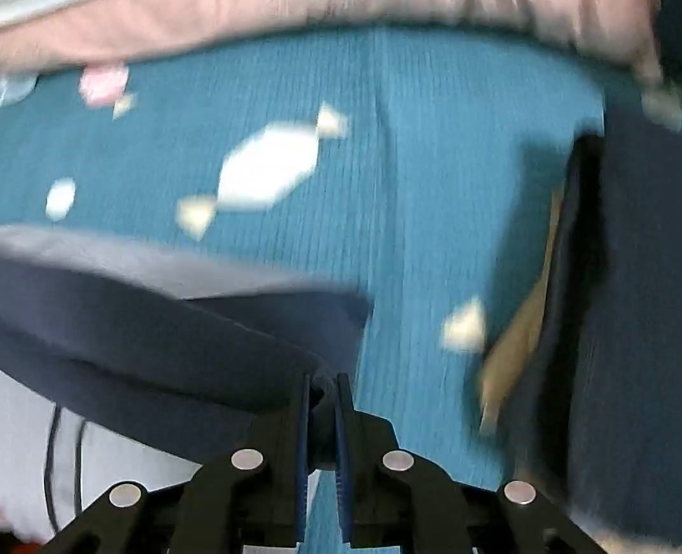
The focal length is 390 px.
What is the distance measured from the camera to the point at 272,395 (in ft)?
0.432

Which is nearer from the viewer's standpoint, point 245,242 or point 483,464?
point 483,464

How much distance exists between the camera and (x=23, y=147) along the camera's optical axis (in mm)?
344

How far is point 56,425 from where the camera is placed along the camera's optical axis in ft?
0.757

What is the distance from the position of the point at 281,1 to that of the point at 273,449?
41.8cm

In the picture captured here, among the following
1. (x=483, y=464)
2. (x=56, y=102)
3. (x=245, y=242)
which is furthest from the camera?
(x=56, y=102)

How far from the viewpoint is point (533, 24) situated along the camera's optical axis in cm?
32.5

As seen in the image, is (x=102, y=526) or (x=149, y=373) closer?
(x=102, y=526)

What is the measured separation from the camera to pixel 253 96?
32.9 cm

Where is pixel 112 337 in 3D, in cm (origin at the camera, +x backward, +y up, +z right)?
(-13.9, -2.4, -9.2)

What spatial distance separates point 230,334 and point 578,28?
0.454 meters

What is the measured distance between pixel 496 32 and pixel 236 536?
0.463m

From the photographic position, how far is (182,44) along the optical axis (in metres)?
0.361

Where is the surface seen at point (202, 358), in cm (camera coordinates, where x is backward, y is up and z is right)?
(-13.3, -2.9, -4.9)

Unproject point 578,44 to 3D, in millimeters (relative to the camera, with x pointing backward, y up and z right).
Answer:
(-329, 265, 275)

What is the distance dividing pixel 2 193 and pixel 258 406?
0.441m

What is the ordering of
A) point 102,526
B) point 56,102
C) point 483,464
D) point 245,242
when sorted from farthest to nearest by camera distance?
point 56,102
point 245,242
point 483,464
point 102,526

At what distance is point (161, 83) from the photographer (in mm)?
350

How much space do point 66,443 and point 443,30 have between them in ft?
1.687

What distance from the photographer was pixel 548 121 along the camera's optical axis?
30.9 centimetres

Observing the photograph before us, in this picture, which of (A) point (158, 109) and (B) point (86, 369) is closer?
(B) point (86, 369)

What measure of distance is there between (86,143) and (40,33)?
239mm

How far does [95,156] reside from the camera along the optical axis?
12.75 inches
